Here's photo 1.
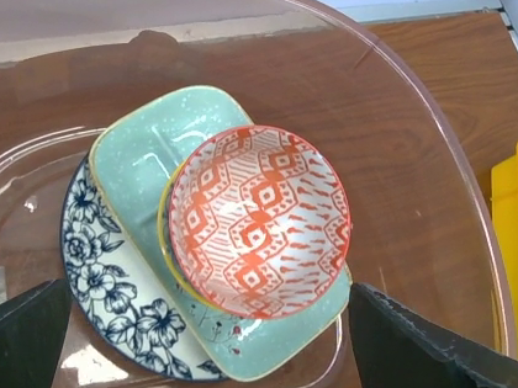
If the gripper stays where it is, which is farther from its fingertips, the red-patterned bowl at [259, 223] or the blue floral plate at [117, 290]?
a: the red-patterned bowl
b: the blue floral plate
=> b
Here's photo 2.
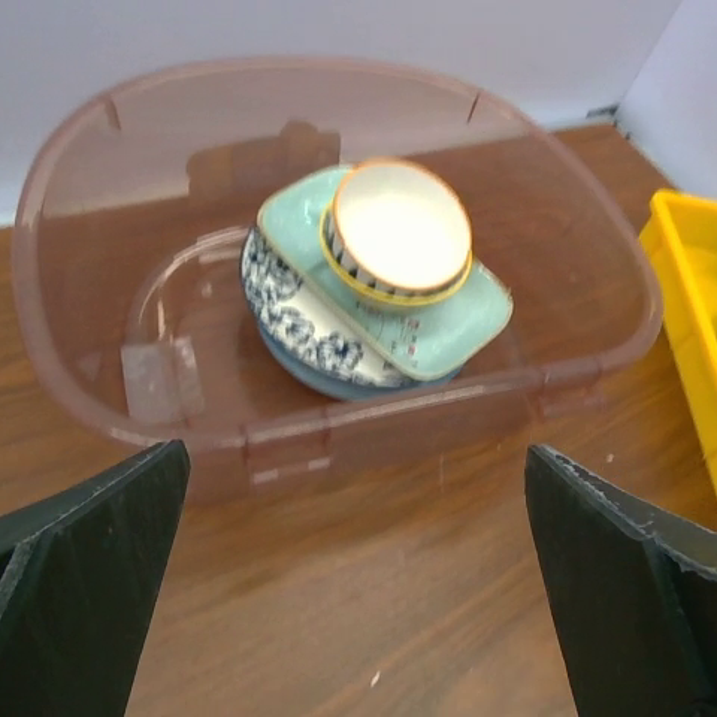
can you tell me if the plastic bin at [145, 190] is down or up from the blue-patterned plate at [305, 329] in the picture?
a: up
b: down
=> a
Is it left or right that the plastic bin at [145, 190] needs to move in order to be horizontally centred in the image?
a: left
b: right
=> b
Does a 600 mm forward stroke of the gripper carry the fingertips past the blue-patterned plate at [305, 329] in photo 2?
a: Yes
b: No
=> a
